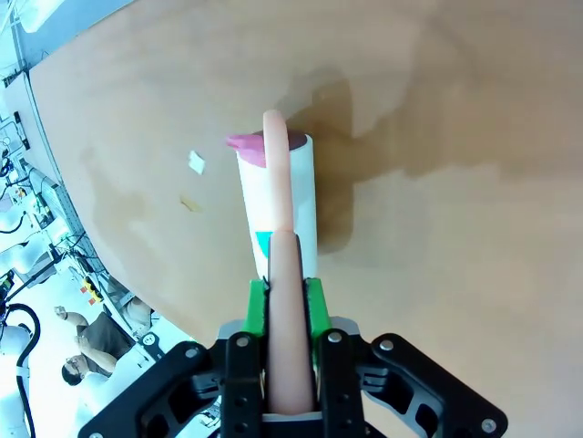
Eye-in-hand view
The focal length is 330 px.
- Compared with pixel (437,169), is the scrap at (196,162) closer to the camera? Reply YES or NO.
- NO.
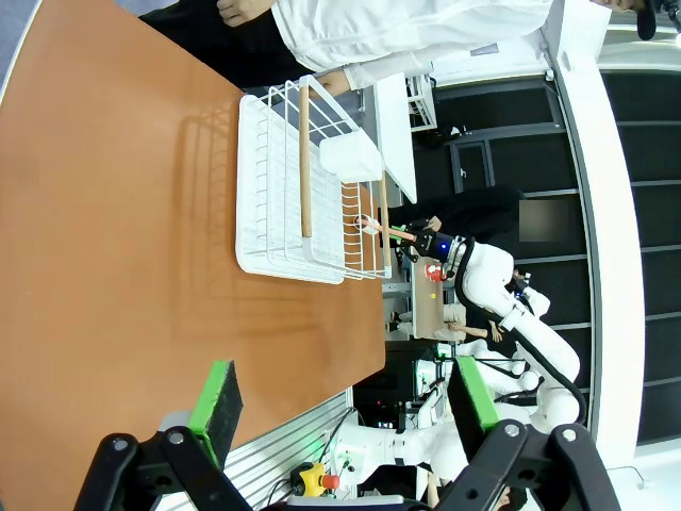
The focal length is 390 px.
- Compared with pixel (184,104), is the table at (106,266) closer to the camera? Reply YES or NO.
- YES.
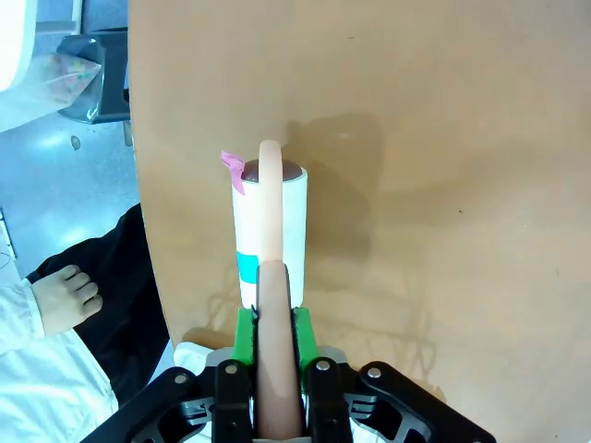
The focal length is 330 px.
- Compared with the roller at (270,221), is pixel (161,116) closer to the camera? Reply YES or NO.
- NO.
